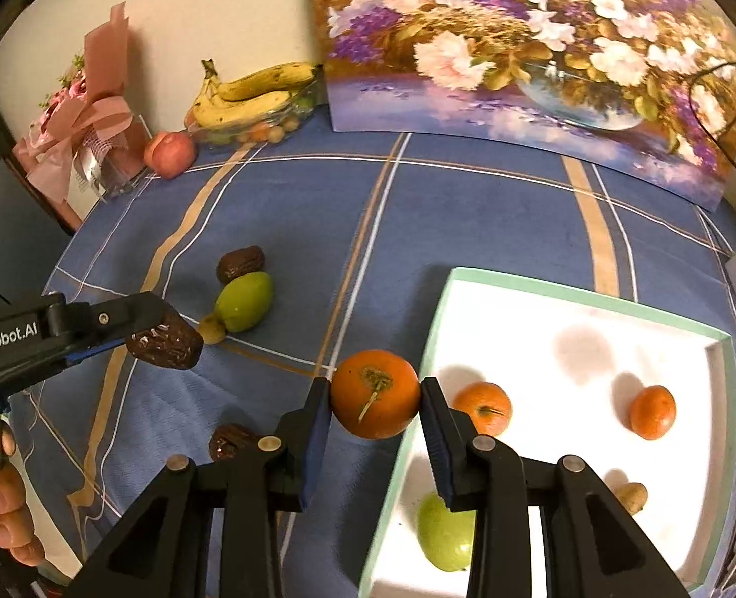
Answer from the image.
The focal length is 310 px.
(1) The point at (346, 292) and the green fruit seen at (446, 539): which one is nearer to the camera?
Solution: the green fruit seen at (446, 539)
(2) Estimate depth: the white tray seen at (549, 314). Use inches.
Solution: 7.6 in
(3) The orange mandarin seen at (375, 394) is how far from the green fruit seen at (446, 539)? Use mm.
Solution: 92 mm
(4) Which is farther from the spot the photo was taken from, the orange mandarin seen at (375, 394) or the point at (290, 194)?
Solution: the point at (290, 194)
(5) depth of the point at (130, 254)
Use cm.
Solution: 31.1 cm
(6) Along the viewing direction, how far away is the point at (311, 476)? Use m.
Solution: 0.073 m
